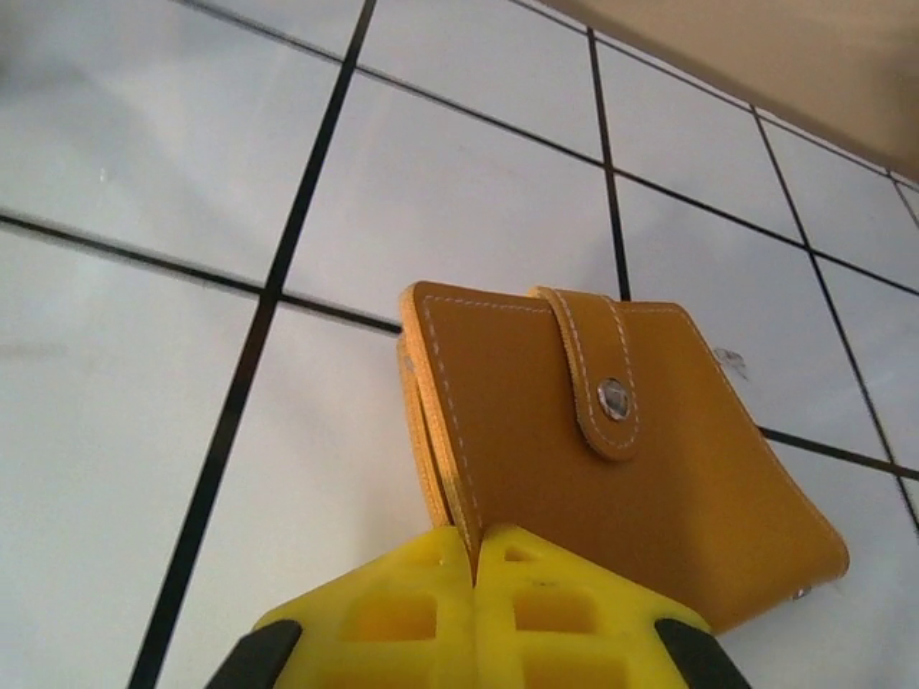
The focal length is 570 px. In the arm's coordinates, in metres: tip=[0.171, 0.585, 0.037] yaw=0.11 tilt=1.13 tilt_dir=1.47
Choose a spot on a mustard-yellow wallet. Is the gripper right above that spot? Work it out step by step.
Mustard-yellow wallet: pixel (576, 416)
Where the gripper would land: (426, 589)
Offset right in the image: about 0.020 m
Offset up in the image: about 0.027 m
Image right, in the arm's axes = (cos(yaw), sin(yaw)) = (cos(0.11), sin(0.11)) = (0.994, 0.110)
Image up, in the arm's axes = (-sin(yaw), cos(yaw)) = (-0.110, 0.994)
Move = offset right * image right + offset up * image up = 0.020 * (0.994, 0.110) + 0.027 * (-0.110, 0.994) = (0.017, 0.029) m
Target = tip + move = (0.171, 0.585) + (0.017, 0.029) = (0.188, 0.614) m
Distance to move = sqrt(0.017^2 + 0.029^2) = 0.034 m
Lined up (within 0.02 m)? 0.034 >= 0.02, so no
